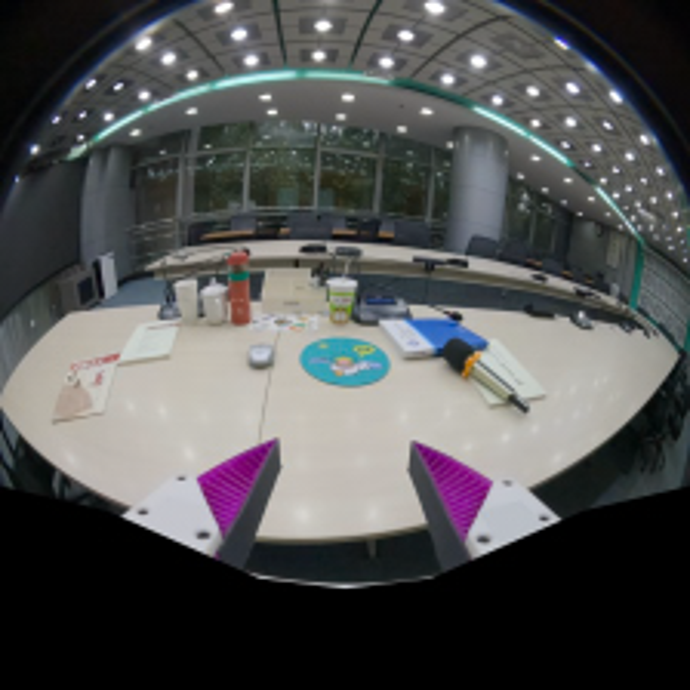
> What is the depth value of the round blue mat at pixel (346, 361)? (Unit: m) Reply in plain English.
The round blue mat at pixel (346, 361) lies at roughly 0.654 meters from the camera.
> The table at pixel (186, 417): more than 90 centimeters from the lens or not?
no
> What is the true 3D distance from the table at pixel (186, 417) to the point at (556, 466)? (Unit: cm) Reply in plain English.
The point at (556, 466) lies at a distance from the table at pixel (186, 417) of about 71.9 centimeters.
